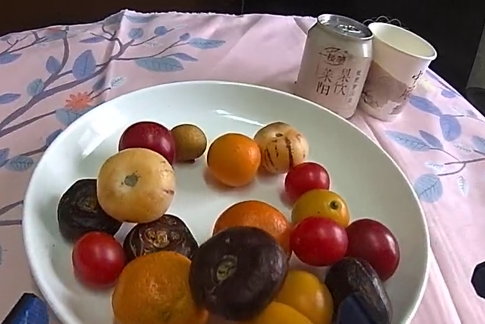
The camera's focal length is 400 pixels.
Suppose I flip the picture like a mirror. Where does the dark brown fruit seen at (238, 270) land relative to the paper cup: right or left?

right

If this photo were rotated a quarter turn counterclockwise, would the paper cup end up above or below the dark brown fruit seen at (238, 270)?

above

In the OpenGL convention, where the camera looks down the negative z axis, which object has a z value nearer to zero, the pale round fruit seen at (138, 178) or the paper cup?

the pale round fruit

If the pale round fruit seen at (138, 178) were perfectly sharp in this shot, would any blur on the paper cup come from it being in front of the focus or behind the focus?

behind the focus

